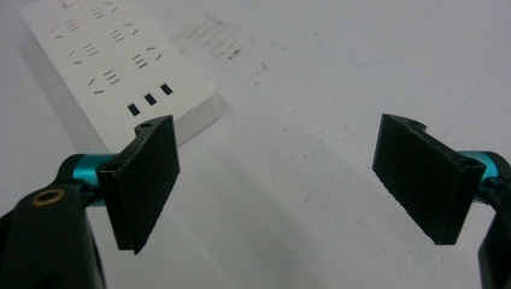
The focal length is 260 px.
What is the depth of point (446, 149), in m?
0.079
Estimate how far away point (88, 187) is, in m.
0.076
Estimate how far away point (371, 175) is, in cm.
19.0
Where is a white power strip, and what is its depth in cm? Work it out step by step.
Position in the image: (134, 82)
Edges: (74, 93), (163, 35)
Size in the image = √((163 − 74)² + (93 − 35)²) = 106 px
Actual size ≈ 8.6 cm
Depth = focal length × actual size / size in the image = 260 × 8.6 / 106 = 21.1 cm
